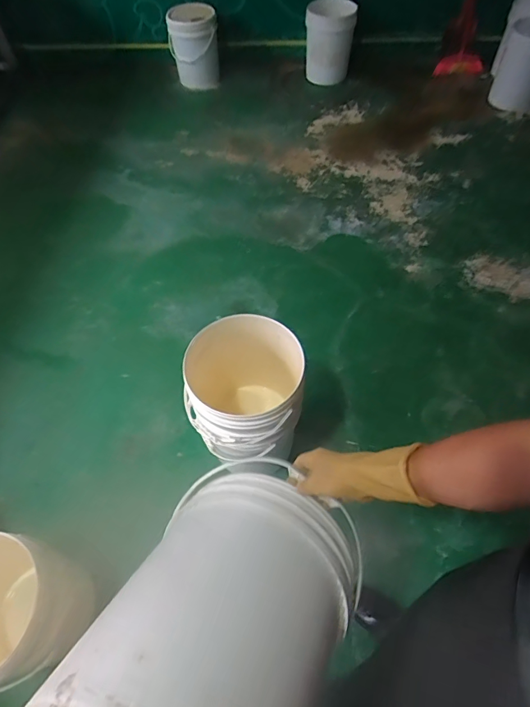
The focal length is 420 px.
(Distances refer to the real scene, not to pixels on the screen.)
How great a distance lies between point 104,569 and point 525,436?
1.295 meters

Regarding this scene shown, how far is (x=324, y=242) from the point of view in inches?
85.02

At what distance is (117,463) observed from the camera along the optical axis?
1.468m

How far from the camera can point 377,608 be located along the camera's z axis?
1.265 m

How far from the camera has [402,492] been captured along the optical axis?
53.4 cm

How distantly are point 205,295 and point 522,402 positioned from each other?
144.0 centimetres

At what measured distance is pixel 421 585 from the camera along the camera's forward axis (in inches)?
50.78

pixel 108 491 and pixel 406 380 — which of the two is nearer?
pixel 108 491

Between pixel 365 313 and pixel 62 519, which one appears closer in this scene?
pixel 62 519

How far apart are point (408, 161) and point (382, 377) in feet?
4.551

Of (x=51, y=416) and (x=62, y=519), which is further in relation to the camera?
(x=51, y=416)

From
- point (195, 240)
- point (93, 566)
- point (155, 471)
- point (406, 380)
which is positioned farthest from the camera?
point (195, 240)

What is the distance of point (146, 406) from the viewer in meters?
1.605

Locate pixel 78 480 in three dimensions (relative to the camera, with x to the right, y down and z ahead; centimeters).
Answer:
(-63.2, 43.2, 143.6)

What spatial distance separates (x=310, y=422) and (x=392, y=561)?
0.507 metres

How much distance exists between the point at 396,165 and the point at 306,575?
90.44 inches

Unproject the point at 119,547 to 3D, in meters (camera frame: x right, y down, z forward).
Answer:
(-0.467, 0.622, 1.356)

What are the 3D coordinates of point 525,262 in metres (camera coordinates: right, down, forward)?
(1.176, -0.412, 1.911)

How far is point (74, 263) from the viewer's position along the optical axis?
2.091 metres

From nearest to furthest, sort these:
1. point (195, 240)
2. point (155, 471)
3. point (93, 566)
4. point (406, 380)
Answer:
point (93, 566), point (155, 471), point (406, 380), point (195, 240)

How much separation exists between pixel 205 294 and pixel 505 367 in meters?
1.306

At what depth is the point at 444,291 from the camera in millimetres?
1939

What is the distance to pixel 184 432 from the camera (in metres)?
1.574
